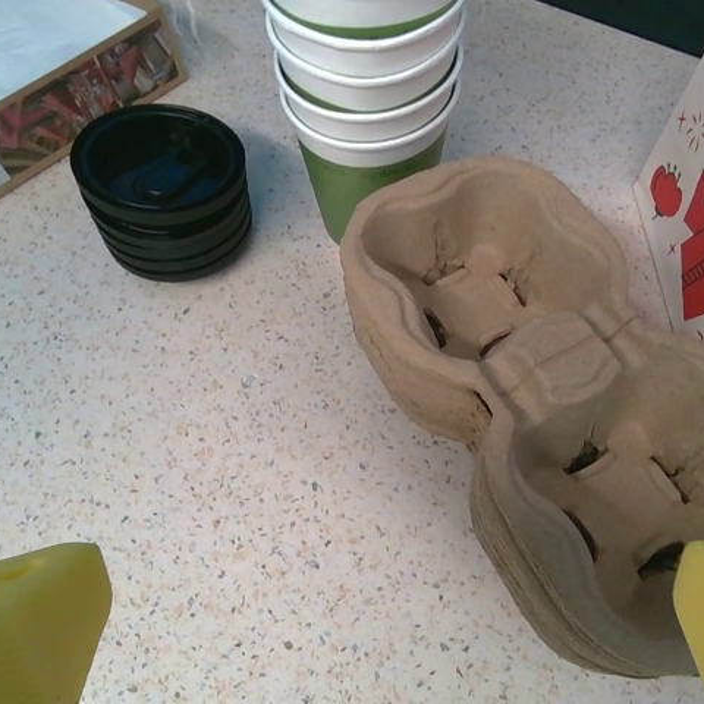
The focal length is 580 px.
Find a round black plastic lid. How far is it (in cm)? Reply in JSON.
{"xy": [153, 165], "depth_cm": 33.0}
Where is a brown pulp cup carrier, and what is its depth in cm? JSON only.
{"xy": [622, 440], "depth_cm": 23.7}
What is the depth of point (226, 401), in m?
0.319
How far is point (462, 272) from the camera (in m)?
0.281
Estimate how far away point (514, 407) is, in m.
0.209
